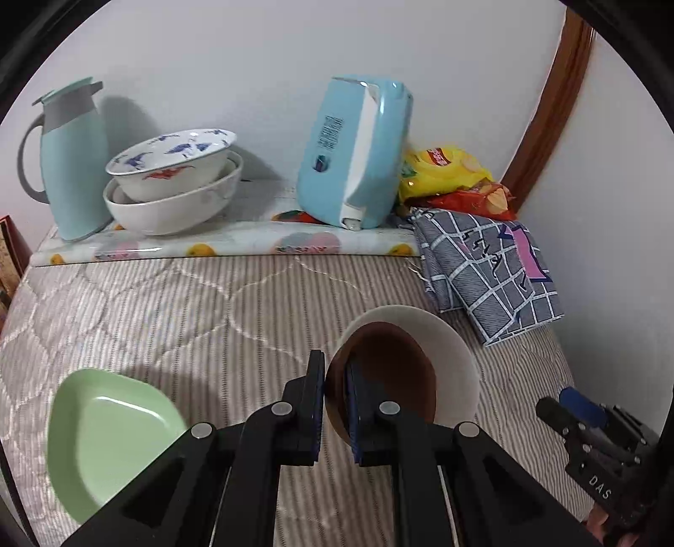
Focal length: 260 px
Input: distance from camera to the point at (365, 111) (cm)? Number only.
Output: 22.9
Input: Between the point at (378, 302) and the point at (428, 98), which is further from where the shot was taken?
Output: point at (428, 98)
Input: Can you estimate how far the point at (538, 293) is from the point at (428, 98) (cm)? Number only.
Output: 38.4
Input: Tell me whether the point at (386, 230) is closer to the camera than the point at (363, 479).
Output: No
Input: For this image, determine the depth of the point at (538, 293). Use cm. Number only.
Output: 32.5
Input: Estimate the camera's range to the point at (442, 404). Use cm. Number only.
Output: 19.2
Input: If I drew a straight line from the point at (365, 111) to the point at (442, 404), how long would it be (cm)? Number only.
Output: 30.0
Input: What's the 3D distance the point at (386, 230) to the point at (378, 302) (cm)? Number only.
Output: 10.2
